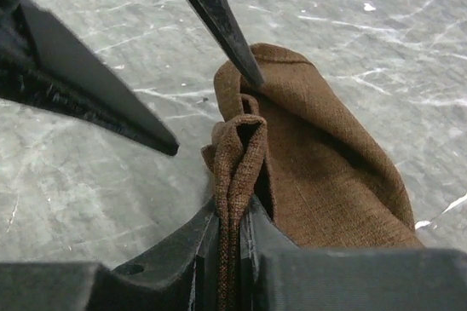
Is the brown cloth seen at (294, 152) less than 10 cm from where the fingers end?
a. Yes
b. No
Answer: a
